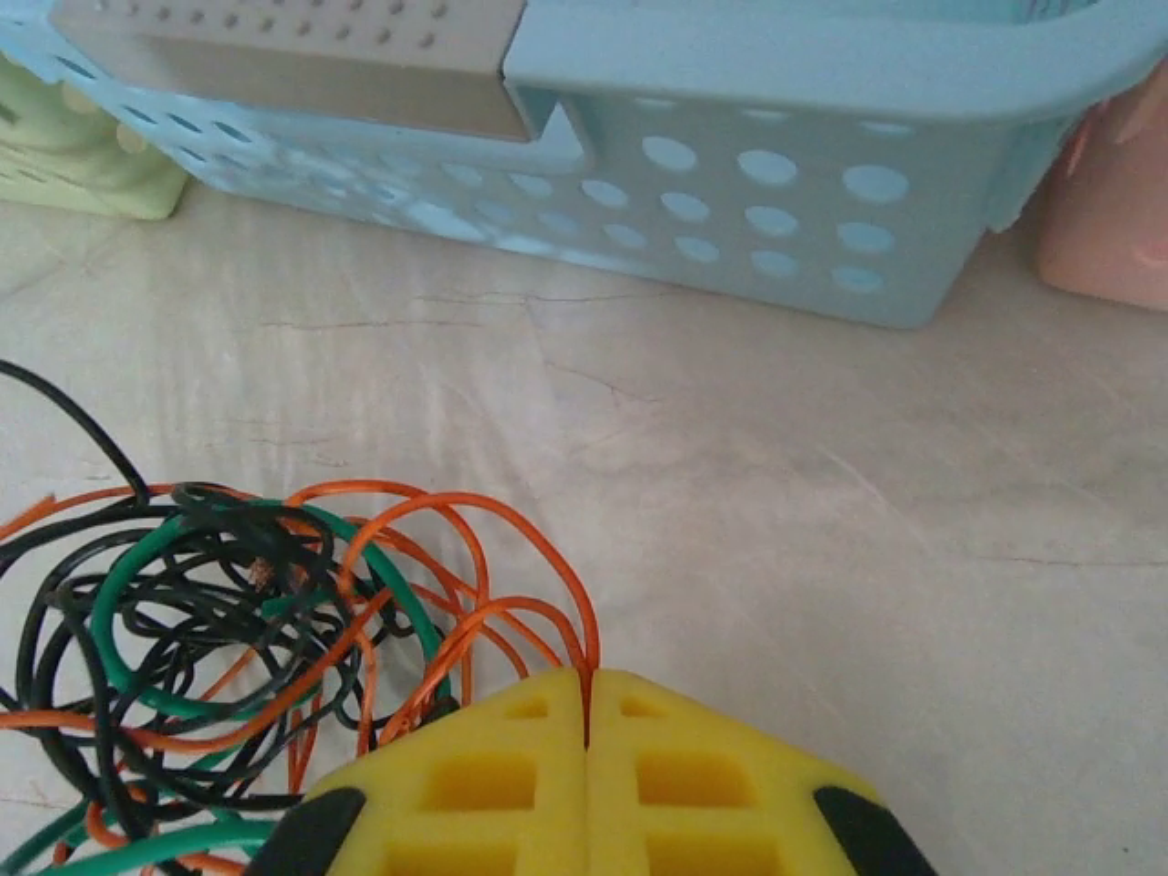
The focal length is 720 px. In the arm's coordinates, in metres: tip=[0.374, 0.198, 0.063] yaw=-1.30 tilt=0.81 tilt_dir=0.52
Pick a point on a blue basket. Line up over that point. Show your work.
Blue basket: pixel (292, 57)
Where the gripper would land: (651, 699)
Gap right in the picture ≈ -0.029 m
Gap up in the picture ≈ 0.080 m
Picture right, in the arm's axes = (cos(yaw), sin(yaw)) = (cos(-1.30), sin(-1.30)) = (0.267, -0.964)
Picture up, in the arm's axes = (-sin(yaw), cos(yaw)) = (0.964, 0.267)
Move = gap right × picture right + gap up × picture up = -0.029 × (0.267, -0.964) + 0.080 × (0.964, 0.267) = (0.069, 0.049) m
Goal = tip + move = (0.374, 0.198) + (0.069, 0.049) = (0.443, 0.247) m
Distance to move = √(0.069² + 0.049²) = 0.085 m
Lined up before the move (within 0.02 m)? 0.085 ≥ 0.02, so no
